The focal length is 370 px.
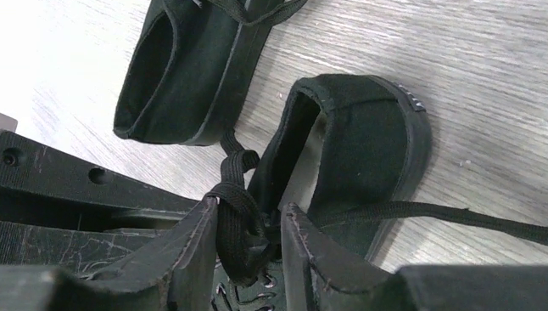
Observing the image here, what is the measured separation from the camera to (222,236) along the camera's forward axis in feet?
0.488

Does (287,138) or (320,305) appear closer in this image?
(320,305)

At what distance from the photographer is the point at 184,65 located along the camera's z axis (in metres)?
0.234

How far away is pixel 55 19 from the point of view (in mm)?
500

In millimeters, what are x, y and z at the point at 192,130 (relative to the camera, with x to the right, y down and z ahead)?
(-58, -17, 256)

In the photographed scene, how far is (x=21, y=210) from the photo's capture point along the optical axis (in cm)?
14.3

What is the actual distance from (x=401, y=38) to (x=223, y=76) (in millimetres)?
109

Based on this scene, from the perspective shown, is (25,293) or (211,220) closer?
(25,293)

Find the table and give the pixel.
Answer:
(488, 45)

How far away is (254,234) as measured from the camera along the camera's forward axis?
0.159 metres

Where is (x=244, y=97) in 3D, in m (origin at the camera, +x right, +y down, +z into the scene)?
(-0.021, -0.041, 0.263)

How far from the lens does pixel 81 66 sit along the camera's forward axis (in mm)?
451

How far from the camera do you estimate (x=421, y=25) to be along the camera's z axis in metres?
0.183

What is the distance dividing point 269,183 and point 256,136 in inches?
3.43

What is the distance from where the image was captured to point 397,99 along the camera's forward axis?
0.165m

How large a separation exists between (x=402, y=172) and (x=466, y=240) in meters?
0.049

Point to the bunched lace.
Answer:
(237, 219)

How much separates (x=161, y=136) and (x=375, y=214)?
0.506ft

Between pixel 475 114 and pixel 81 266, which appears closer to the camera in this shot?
pixel 81 266
